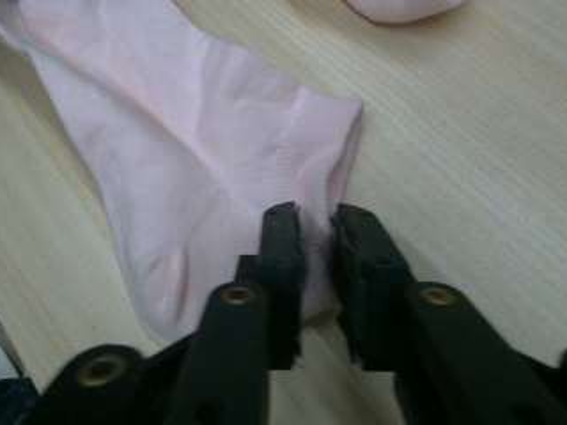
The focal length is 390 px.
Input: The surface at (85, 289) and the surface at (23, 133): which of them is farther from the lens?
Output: That would be the surface at (23, 133).
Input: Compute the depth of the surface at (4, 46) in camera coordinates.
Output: Roughly 159 mm from the viewpoint.
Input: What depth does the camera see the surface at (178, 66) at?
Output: It's 125 mm away.
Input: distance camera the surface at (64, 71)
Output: Maybe 117 mm.
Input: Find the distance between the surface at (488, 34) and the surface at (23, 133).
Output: Around 172 mm, point to point.
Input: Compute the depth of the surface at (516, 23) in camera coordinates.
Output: 129 mm or so.
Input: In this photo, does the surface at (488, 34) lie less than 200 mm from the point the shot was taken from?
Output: yes
